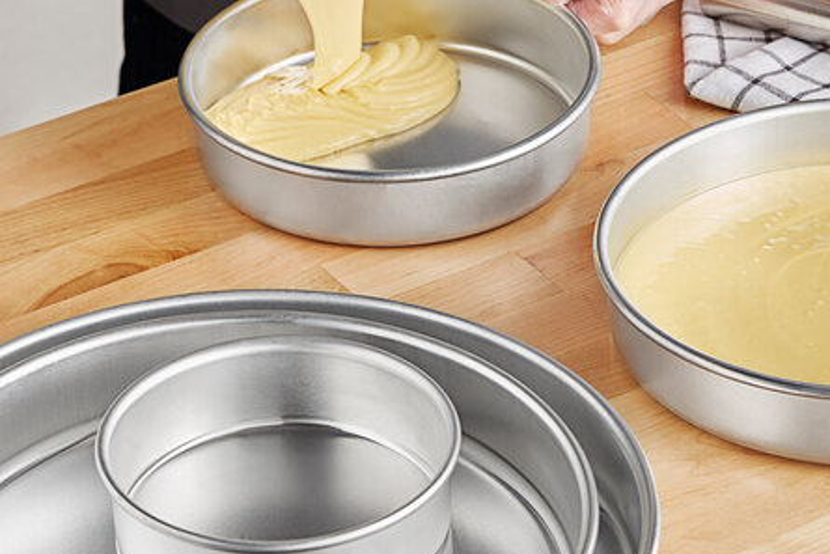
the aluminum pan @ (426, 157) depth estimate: 4 ft.
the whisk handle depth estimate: 4 ft.
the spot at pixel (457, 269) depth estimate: 4 ft.
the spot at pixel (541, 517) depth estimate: 4 ft.
